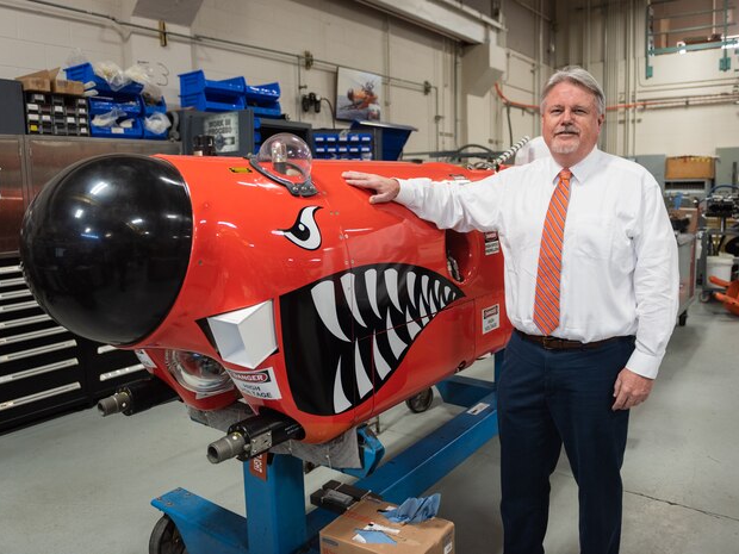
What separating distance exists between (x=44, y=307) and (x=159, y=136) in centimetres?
334

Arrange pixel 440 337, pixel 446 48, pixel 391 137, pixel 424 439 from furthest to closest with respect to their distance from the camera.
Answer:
pixel 446 48
pixel 391 137
pixel 424 439
pixel 440 337

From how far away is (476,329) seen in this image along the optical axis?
223cm

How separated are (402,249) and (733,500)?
193 cm

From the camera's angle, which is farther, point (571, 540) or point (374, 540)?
point (571, 540)

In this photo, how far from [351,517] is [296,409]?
46 cm

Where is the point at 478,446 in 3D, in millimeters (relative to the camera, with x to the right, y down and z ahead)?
(461, 715, 2652)

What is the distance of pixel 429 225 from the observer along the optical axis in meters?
1.94

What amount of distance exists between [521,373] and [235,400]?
0.85m

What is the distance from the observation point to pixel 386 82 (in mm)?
8080

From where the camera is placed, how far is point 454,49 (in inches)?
374

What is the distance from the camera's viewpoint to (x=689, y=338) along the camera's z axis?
5248mm

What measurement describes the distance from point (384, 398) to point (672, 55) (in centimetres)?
1199

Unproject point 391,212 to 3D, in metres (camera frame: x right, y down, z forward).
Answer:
(0.06, -0.19, 1.82)

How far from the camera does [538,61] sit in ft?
39.2

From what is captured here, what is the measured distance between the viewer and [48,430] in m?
3.50

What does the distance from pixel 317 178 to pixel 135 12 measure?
404 centimetres

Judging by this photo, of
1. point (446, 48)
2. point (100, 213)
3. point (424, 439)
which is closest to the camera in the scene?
point (100, 213)

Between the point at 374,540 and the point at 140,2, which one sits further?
the point at 140,2

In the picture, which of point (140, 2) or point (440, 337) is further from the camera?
point (140, 2)

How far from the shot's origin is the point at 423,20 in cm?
799

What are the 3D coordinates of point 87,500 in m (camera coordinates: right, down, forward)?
(-1.22, 0.97, 2.71)

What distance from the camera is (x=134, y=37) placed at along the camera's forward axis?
4.97m
